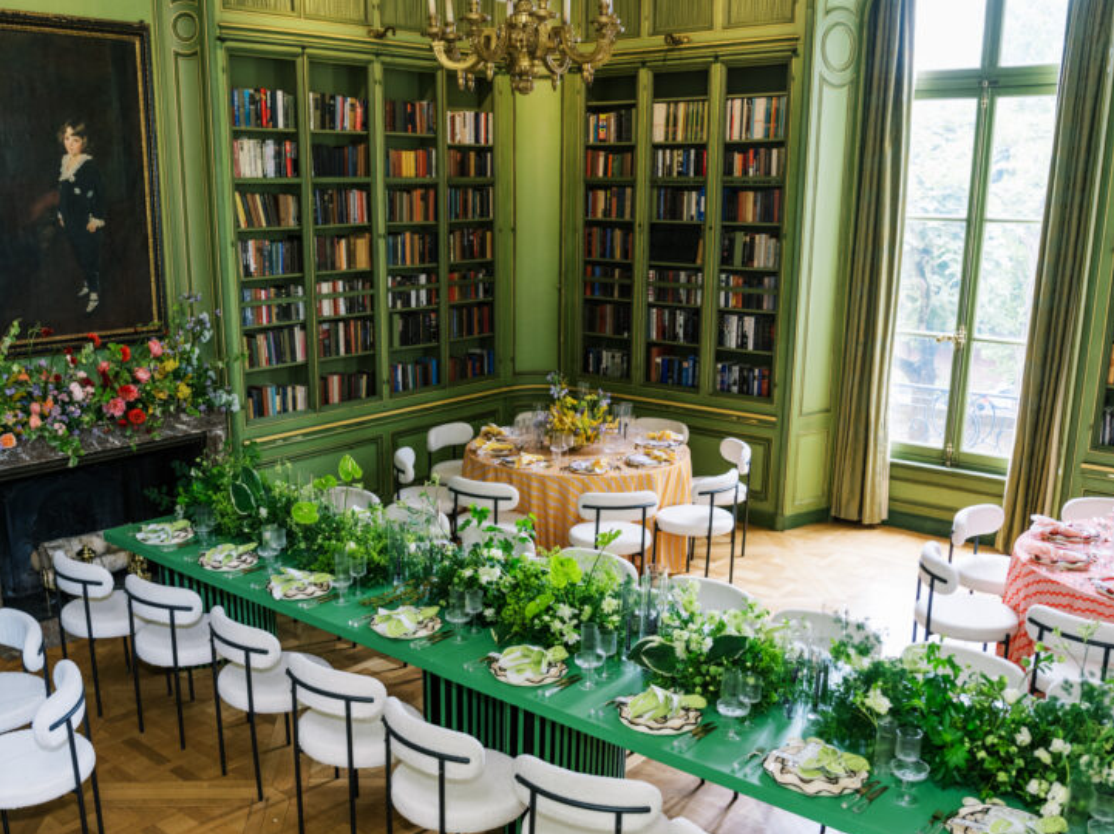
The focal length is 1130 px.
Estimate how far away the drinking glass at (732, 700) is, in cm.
397.9
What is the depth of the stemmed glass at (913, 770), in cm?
356.7
